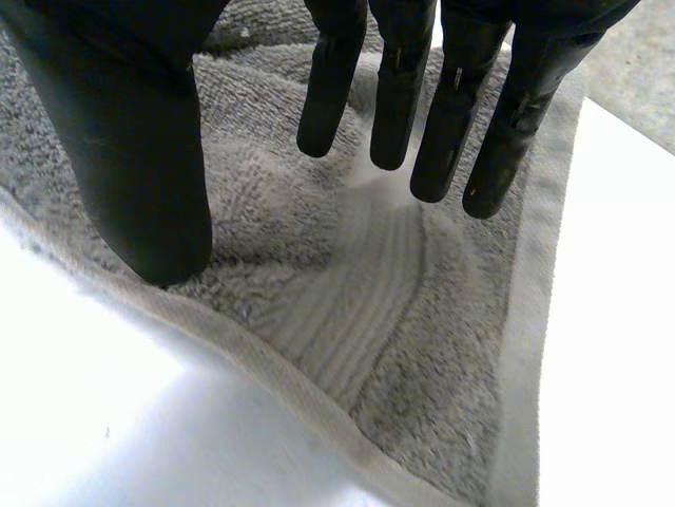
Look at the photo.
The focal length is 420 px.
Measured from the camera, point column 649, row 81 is 20.0 inches away.
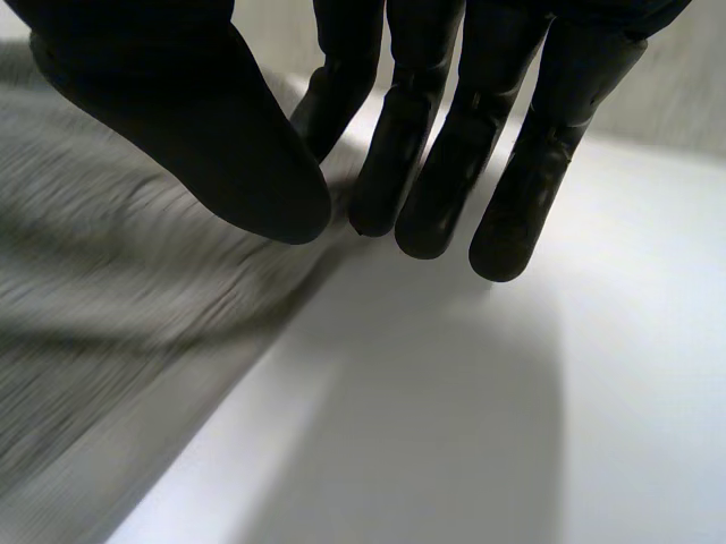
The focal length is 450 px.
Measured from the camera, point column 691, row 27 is 19.8 inches away.
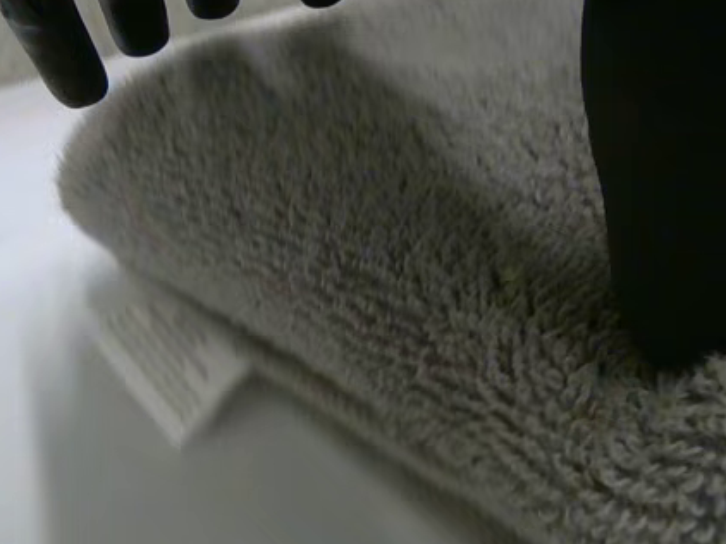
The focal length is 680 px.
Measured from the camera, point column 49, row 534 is 10.4 inches away.
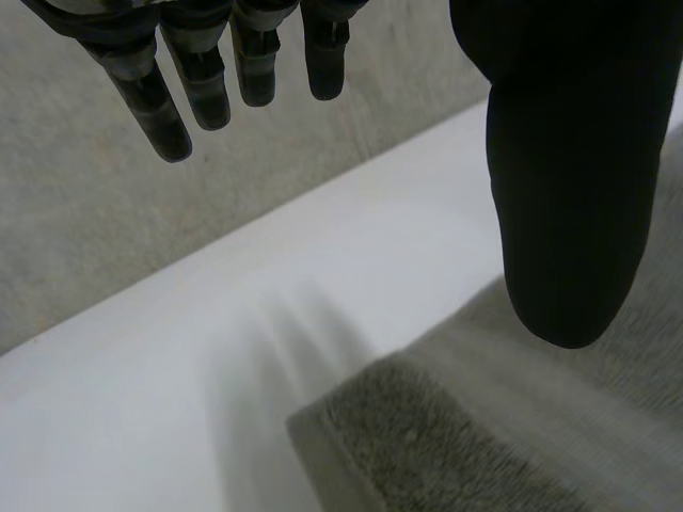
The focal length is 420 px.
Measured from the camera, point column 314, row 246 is 17.3 inches away.
